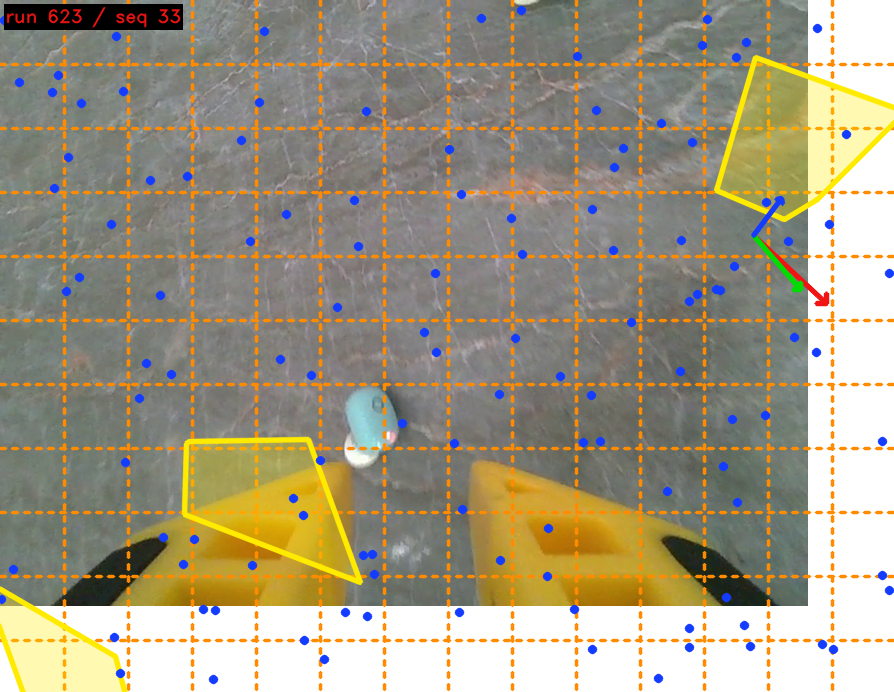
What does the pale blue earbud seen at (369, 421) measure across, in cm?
1.7
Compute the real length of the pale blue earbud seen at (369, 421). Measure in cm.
2.8
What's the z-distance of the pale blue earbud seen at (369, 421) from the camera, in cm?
16.0
